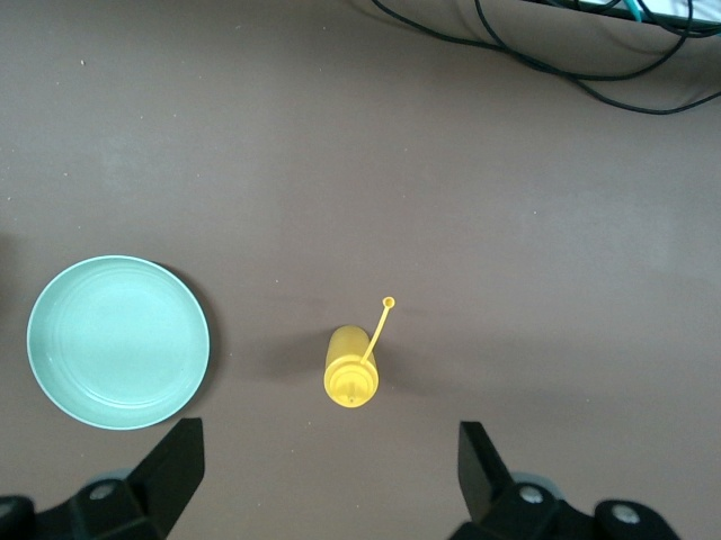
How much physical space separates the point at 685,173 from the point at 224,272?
568 millimetres

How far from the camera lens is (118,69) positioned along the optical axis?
0.48 m

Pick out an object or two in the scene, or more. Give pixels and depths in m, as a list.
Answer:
- bottle [350, 378]: 0.370 m

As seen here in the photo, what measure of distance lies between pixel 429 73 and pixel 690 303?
1.408 feet

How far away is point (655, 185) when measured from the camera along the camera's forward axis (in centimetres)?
52.6

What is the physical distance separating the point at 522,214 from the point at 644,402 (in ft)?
0.95

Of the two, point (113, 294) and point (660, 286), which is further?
point (660, 286)

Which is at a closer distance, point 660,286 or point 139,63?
point 139,63

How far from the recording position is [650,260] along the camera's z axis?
53.3 centimetres

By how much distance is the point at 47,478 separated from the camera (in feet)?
1.69

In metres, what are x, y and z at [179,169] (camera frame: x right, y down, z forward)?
(-0.210, -0.118, 0.497)

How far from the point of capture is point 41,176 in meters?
0.49

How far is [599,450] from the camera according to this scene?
54.9 cm

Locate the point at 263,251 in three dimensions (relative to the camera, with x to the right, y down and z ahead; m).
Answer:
(-0.117, -0.024, 0.509)

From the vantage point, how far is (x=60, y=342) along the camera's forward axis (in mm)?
494

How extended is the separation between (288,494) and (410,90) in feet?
1.66

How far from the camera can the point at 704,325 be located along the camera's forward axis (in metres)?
0.54
